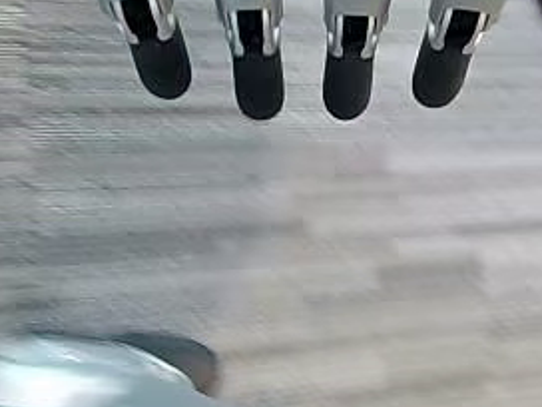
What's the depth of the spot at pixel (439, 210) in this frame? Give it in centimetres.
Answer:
about 59.3 centimetres
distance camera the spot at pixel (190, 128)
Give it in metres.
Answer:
about 0.567 metres
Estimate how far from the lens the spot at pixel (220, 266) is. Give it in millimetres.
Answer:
about 549 millimetres
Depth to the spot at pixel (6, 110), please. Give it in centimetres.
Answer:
about 54.6 centimetres
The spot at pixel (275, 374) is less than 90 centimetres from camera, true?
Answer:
yes
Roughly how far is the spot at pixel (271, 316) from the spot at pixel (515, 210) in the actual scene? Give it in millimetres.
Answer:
about 270 millimetres
